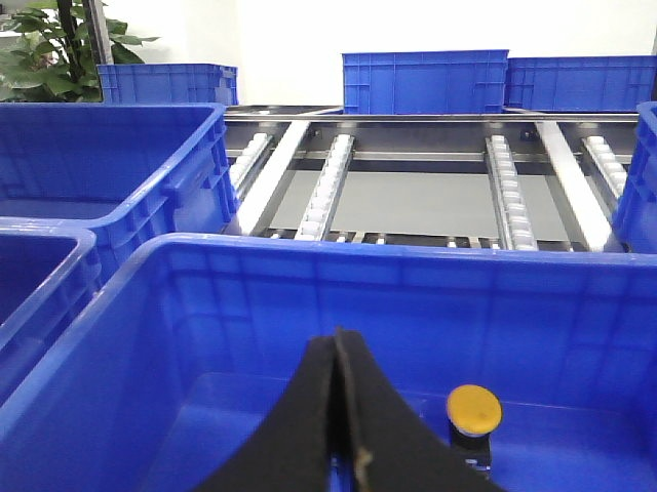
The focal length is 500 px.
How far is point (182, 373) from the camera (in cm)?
47.9
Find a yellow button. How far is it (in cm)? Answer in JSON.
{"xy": [473, 407], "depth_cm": 36.9}
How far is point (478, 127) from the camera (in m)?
1.02
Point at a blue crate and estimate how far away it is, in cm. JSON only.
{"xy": [436, 81], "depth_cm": 137.9}
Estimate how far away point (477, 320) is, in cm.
41.3
